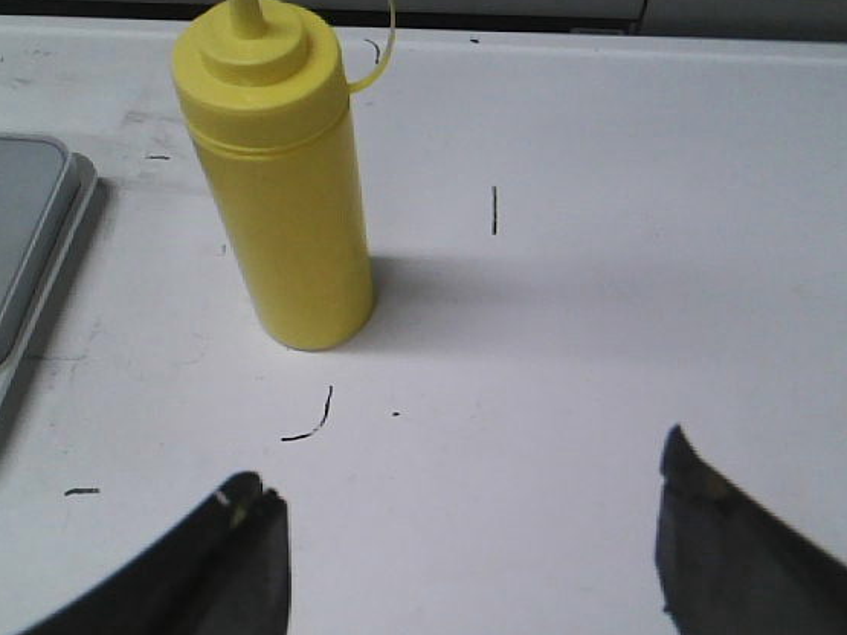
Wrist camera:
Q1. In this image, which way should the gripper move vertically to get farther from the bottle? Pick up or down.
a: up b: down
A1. b

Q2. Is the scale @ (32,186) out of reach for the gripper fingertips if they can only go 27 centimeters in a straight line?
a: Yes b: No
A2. a

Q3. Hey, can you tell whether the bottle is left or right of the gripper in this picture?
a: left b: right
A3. a

